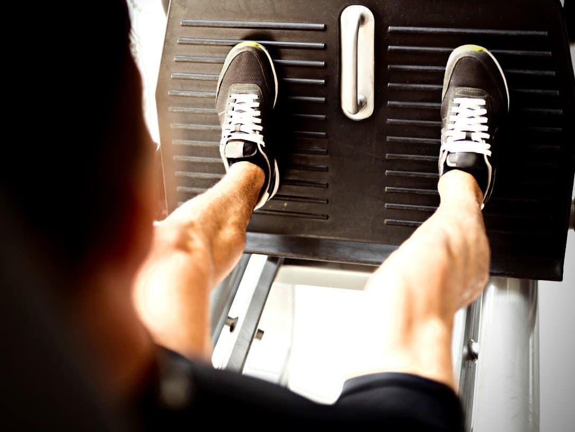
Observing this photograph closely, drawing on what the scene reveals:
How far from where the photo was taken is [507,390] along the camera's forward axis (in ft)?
3.42

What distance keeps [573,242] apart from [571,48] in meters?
0.50

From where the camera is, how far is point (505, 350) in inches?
43.1

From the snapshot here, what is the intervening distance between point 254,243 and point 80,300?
0.91m

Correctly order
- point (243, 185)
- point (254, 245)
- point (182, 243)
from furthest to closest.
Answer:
1. point (254, 245)
2. point (243, 185)
3. point (182, 243)

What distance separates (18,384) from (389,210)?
3.21ft

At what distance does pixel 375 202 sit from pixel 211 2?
0.58 m

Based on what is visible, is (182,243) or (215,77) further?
(215,77)

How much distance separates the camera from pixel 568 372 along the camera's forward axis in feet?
4.19

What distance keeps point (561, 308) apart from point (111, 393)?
4.09 feet

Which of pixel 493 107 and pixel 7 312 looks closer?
pixel 7 312

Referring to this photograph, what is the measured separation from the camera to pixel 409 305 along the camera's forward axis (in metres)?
0.76

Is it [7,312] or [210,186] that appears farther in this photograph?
[210,186]

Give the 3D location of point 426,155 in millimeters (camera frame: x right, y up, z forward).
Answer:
(312, 136, 1211)

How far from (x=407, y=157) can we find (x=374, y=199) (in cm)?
12

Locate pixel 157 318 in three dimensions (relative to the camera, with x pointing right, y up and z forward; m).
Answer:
(-0.17, -0.13, 0.69)

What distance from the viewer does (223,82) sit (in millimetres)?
1209

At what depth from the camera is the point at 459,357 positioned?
3.89 ft

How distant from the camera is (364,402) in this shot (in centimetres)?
58

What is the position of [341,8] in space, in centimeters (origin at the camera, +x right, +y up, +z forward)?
(11, 44, 113)

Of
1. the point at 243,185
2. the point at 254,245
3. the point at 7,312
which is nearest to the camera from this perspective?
the point at 7,312

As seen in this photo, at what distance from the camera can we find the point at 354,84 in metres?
1.16

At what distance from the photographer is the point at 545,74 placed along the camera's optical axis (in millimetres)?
1112
